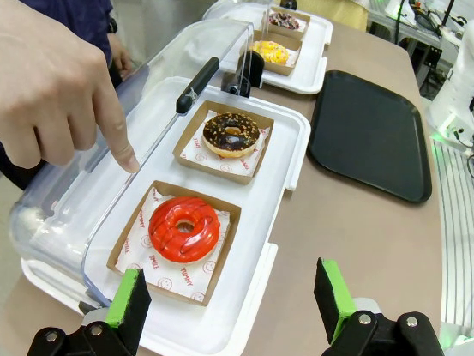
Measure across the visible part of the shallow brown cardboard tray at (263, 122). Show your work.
Actual span ≈ 13.7 cm
Edges: (185, 129), (264, 153)
Apparent span = sqrt((264 - 185)^2 + (153 - 129)^2) = 83 px
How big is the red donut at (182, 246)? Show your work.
Actual span ≈ 8.9 cm
Edges: (160, 252), (208, 204)
Apparent span = sqrt((208 - 160)^2 + (252 - 204)^2) = 68 px
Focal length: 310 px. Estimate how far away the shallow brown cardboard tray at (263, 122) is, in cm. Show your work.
Distance = focal length * actual span / apparent span = 310 * 13.7 / 83 = 51.2 cm
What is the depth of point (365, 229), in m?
0.439
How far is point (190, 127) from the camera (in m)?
0.516
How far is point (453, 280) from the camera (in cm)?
52.2
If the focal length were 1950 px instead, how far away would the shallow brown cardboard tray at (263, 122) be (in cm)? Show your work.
Distance = focal length * actual span / apparent span = 1950 * 13.7 / 83 = 321.9 cm
